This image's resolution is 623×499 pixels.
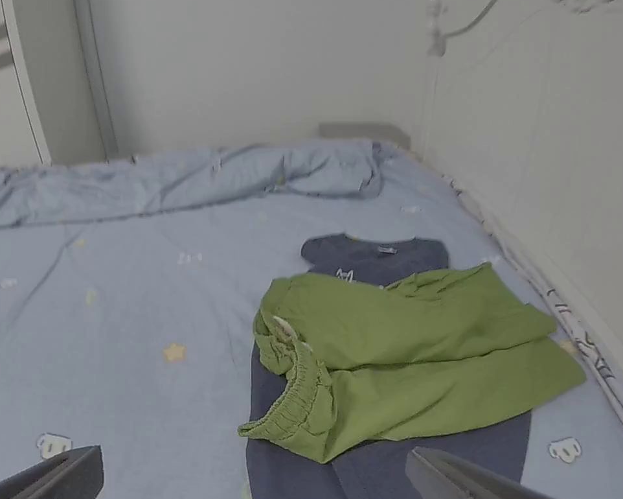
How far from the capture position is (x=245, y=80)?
5.181 feet

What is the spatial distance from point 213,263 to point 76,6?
1707mm

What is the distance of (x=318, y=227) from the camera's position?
0.74 m

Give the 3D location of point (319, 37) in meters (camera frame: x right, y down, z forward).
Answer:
(0.070, -1.020, 1.518)

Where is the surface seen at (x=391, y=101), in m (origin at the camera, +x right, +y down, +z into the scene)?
(0.431, -0.770, 1.717)

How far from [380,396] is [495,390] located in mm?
151

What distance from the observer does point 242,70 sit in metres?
1.55

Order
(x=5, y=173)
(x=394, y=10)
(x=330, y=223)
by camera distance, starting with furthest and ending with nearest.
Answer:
(x=394, y=10)
(x=5, y=173)
(x=330, y=223)

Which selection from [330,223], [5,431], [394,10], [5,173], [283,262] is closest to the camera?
[5,431]

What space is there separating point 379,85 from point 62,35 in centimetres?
155.9

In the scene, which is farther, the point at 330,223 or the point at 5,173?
the point at 5,173

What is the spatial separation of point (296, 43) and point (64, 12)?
1.13 meters

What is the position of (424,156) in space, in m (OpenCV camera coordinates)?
(0.422, -0.345, 1.236)

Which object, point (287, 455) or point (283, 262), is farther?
point (283, 262)

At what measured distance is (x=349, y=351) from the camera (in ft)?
1.27

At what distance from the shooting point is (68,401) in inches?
12.61

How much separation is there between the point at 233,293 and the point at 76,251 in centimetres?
40.2

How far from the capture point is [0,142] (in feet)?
3.54

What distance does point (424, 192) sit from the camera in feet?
3.09

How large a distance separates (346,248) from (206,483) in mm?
458

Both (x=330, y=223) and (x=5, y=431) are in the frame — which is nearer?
(x=5, y=431)

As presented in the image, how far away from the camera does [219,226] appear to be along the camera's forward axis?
73.0 cm

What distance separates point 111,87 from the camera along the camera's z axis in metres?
1.49
